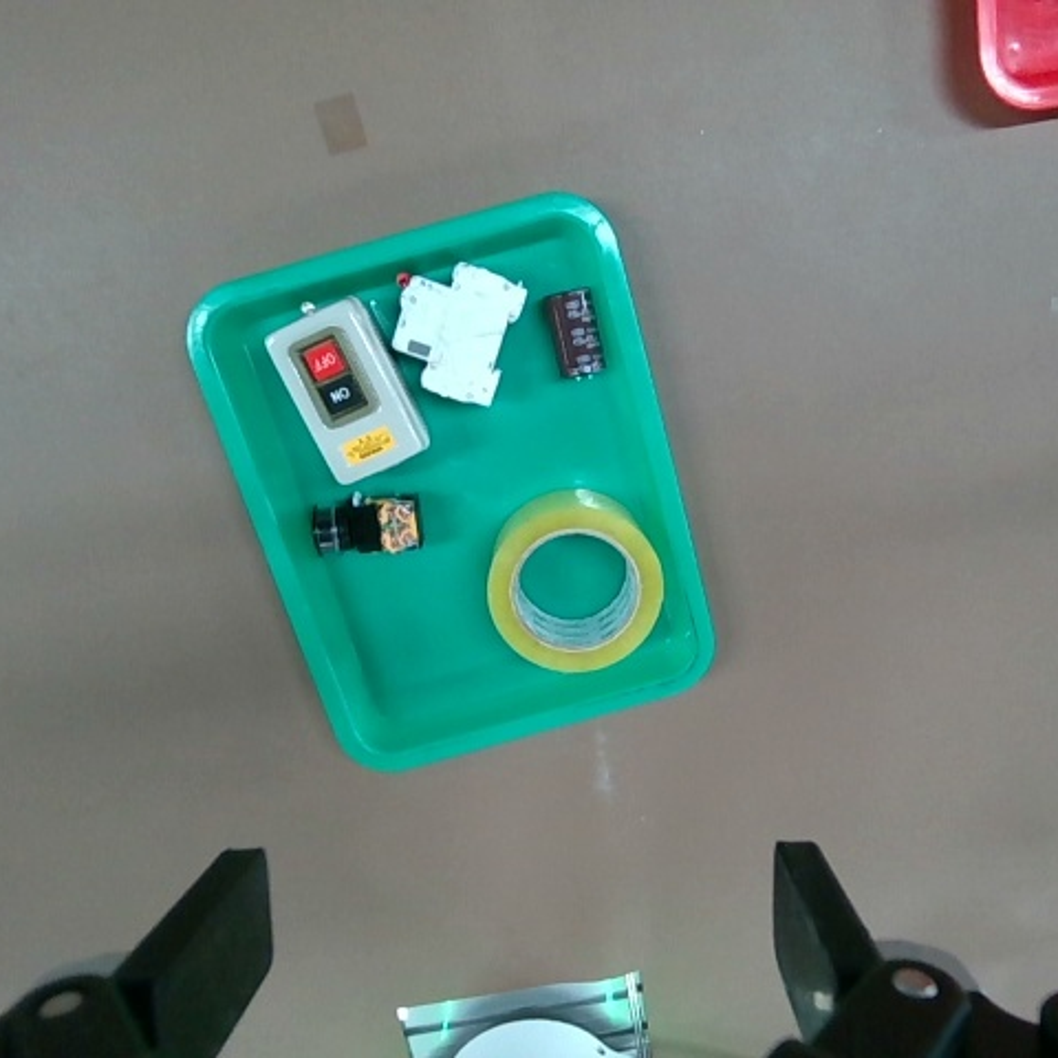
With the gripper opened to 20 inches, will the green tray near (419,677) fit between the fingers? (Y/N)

Y

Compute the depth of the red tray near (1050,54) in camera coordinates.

20.0 inches

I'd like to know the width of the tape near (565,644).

4.3 inches

